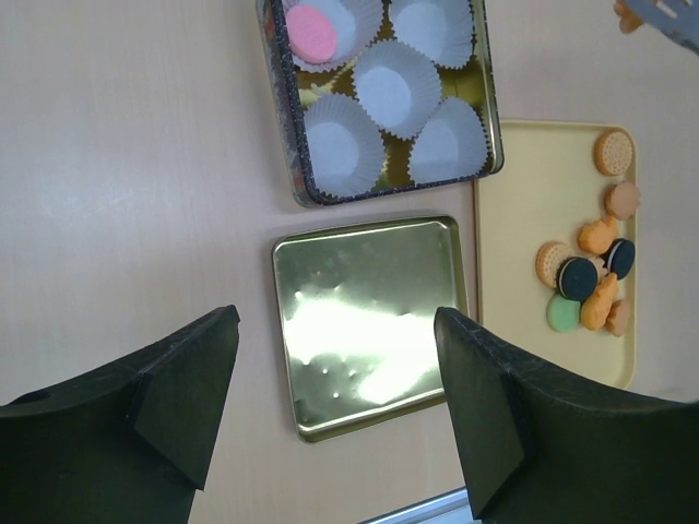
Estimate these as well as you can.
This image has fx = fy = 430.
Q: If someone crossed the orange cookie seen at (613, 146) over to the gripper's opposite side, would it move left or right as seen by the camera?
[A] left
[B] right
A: A
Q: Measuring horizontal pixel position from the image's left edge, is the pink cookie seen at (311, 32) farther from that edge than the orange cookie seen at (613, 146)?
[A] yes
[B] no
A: B
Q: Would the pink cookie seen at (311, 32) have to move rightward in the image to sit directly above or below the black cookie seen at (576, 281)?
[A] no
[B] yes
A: B
